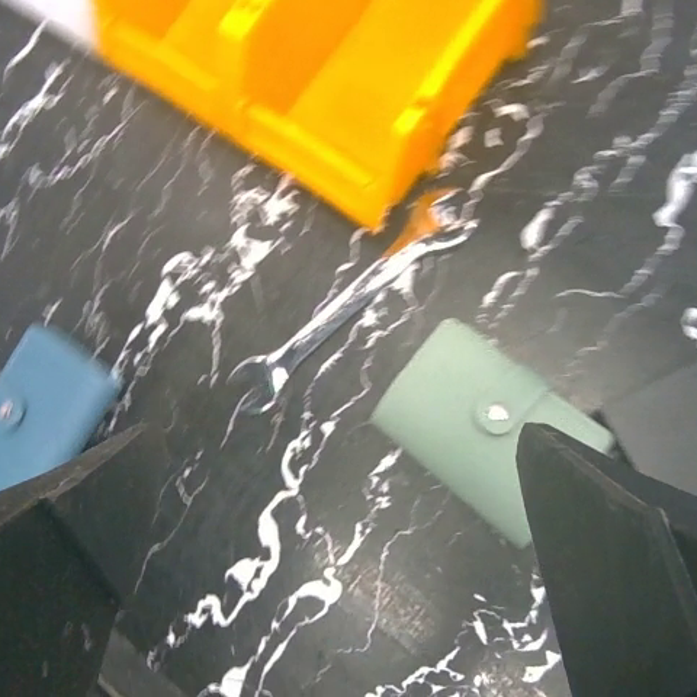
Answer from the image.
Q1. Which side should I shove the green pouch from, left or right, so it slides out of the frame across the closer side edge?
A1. Left.

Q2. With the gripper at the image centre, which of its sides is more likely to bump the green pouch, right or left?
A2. Right.

